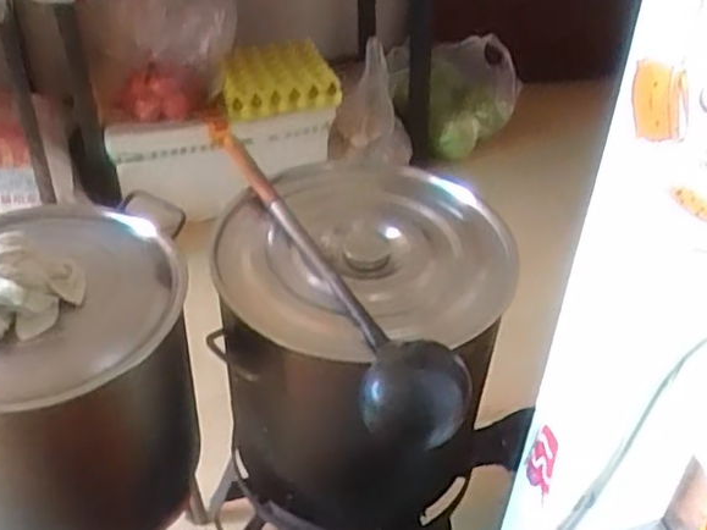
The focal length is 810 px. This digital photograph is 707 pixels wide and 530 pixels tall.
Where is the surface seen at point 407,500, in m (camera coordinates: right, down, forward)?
(0.083, 0.363, 1.250)

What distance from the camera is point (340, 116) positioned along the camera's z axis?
2.132 meters

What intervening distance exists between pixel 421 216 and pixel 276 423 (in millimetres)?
337

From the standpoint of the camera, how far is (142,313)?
910 mm

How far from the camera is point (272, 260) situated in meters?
1.086

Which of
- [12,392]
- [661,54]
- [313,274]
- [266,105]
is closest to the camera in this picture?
[661,54]

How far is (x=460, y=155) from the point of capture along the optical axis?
2248mm

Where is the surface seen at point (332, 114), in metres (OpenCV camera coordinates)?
(-0.053, -0.383, 2.058)

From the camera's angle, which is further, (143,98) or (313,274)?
(143,98)

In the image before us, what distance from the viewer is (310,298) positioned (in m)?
1.050

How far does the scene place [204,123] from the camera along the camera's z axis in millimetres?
2017

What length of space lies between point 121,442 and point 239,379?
0.169 metres

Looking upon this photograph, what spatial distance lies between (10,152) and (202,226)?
494 mm

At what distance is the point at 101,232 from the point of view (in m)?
1.052

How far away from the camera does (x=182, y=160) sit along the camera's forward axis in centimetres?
207.7

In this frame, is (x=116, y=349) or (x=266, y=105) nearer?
(x=116, y=349)

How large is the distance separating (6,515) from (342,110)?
1393 mm

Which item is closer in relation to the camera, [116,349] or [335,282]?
[116,349]

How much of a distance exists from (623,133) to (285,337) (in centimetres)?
49.9

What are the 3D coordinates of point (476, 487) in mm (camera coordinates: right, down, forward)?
(197, 356, 1291)

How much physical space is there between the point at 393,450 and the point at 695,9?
0.567 metres

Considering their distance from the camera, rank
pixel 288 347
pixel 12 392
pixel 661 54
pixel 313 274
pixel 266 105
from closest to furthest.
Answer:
1. pixel 661 54
2. pixel 12 392
3. pixel 288 347
4. pixel 313 274
5. pixel 266 105

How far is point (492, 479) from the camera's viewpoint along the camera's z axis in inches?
52.28
